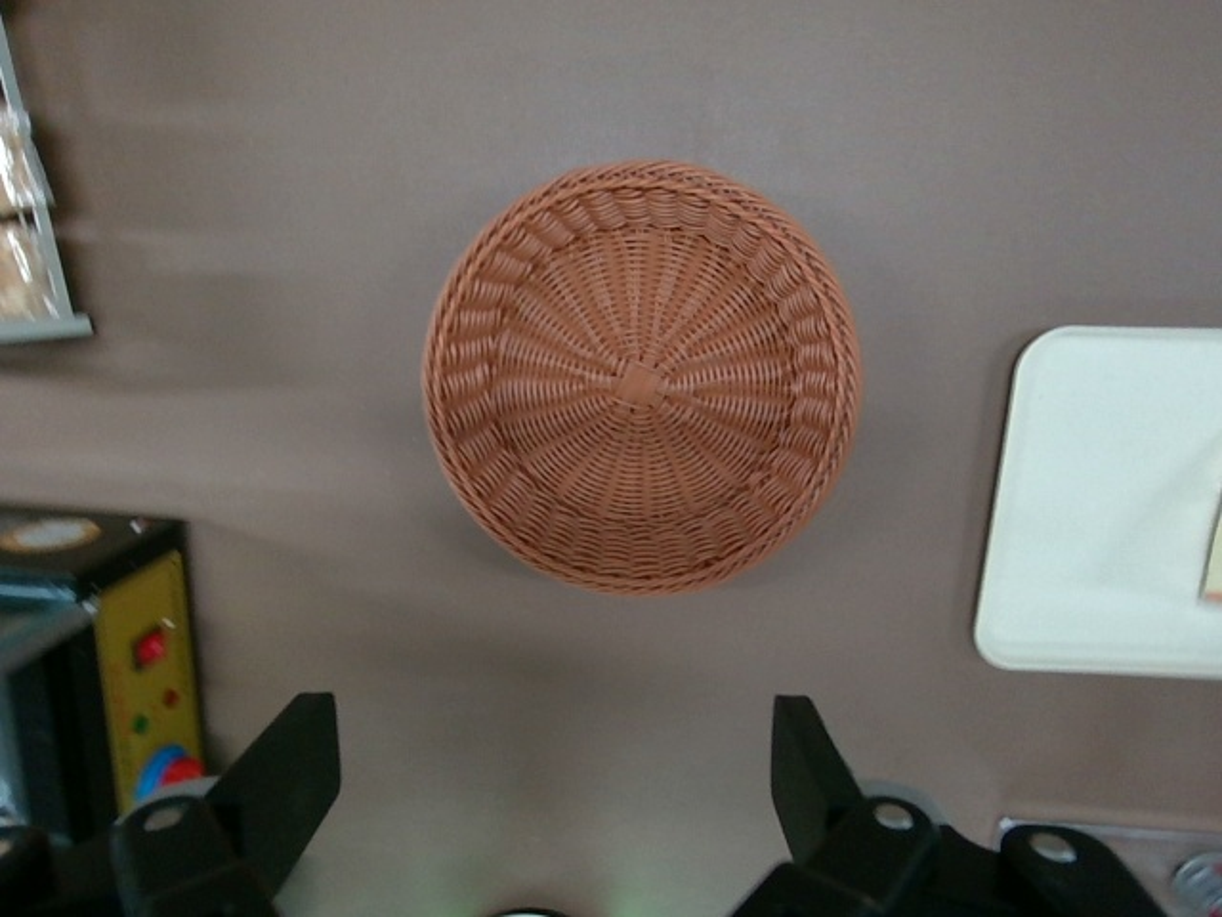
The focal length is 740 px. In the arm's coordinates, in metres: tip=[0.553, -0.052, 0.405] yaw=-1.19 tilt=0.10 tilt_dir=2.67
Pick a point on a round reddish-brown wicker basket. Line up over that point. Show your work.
Round reddish-brown wicker basket: at (642, 373)
Spot straight below the gripper: (635, 417)
Gap right in the image ~ 0.005 m
Gap up in the image ~ 0.032 m
Image right, in the arm's axes = (cos(yaw), sin(yaw)) = (cos(-1.19), sin(-1.19)) = (0.372, -0.928)
Image up, in the arm's axes = (-sin(yaw), cos(yaw)) = (0.928, 0.372)
Move = gap right * image right + gap up * image up = 0.005 * (0.372, -0.928) + 0.032 * (0.928, 0.372) = (0.032, 0.007) m
Target = tip + move = (0.553, -0.052) + (0.032, 0.007) = (0.585, -0.045) m
Length of the move = sqrt(0.032**2 + 0.007**2) = 0.033 m
Lined up already (within 0.02 m)? 0.033 >= 0.02, so no
